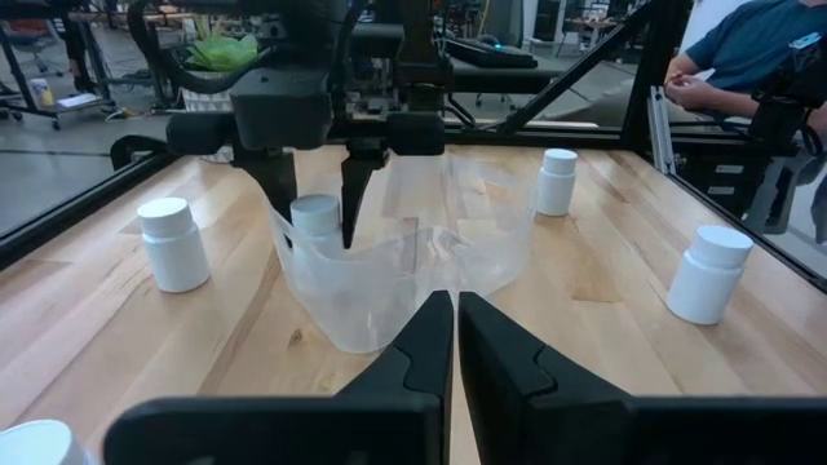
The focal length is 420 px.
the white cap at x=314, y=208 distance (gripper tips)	22.3 centimetres
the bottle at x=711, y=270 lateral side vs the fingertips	Right
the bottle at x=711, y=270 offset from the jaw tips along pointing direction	18.8 centimetres
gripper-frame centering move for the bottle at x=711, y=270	21.0 centimetres right, then 7.4 centimetres down
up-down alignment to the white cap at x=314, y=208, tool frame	3.1 centimetres down
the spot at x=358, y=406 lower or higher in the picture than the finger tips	Lower
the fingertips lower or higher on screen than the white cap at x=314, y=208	Lower
